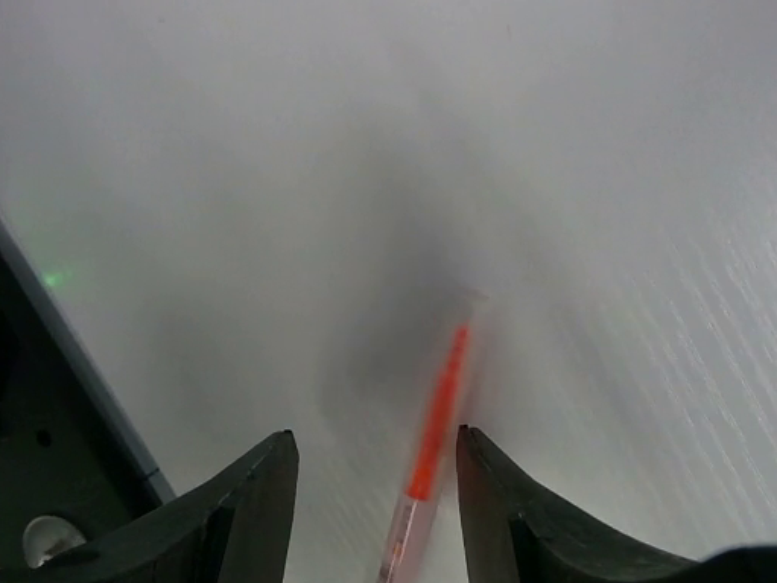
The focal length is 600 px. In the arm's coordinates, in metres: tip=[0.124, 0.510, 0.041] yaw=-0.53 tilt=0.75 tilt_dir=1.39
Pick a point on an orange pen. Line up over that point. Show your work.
Orange pen: at (417, 481)
Spot straight below the gripper: (389, 429)
Offset right in the image ~ 0.008 m
Offset up in the image ~ -0.014 m
Image right, in the arm's axes = (cos(yaw), sin(yaw)) = (cos(-0.53), sin(-0.53)) = (0.863, -0.506)
Image up, in the arm's axes = (-sin(yaw), cos(yaw)) = (0.506, 0.863)
Move = offset right * image right + offset up * image up = 0.008 * (0.863, -0.506) + (-0.014) * (0.506, 0.863) = (0.000, -0.016) m
New position = tip + move = (0.124, 0.510) + (0.000, -0.016) = (0.124, 0.494) m
Length of the move = sqrt(0.000**2 + (-0.016)**2) = 0.016 m
Already lined up (within 0.02 m)? 0.016 < 0.02, so yes
